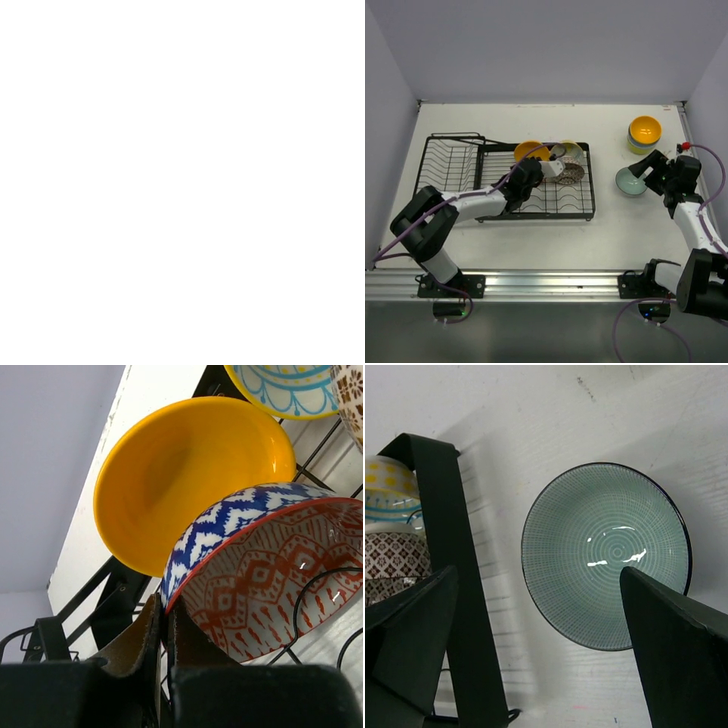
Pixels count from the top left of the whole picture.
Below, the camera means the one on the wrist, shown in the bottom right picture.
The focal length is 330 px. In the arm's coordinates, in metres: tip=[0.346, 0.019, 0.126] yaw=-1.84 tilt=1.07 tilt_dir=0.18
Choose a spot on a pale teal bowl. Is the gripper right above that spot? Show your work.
Pale teal bowl: pixel (605, 555)
Where the gripper would land: (635, 563)
Error right in the image ≈ -0.022 m
Error up in the image ≈ 0.007 m
Image right, in the arm's axes = (cos(yaw), sin(yaw)) = (cos(-1.84), sin(-1.84)) = (-0.266, -0.964)
Image up, in the arm's axes = (-sin(yaw), cos(yaw)) = (0.964, -0.266)
Move = error right × image right + error up × image up = -0.022 × (-0.266, -0.964) + 0.007 × (0.964, -0.266) = (0.013, 0.019) m
Goal = tip + move = (0.346, 0.019) + (0.013, 0.019) = (0.359, 0.038) m
Length of the move = √(0.013² + 0.019²) = 0.023 m
Lined up (within 0.02 m)? 0.023 ≥ 0.02, so no
